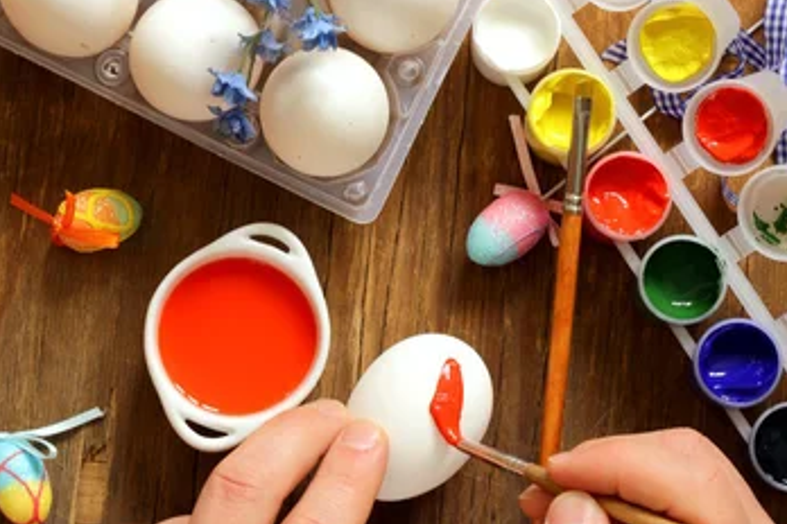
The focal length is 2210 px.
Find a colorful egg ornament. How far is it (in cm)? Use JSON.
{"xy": [89, 217], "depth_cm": 75.0}
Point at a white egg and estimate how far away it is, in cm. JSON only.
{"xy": [412, 414], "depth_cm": 71.6}
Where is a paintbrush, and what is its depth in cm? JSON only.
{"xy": [564, 299], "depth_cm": 73.5}
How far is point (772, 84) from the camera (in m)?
0.759
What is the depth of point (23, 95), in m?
0.773
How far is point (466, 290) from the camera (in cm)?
77.0
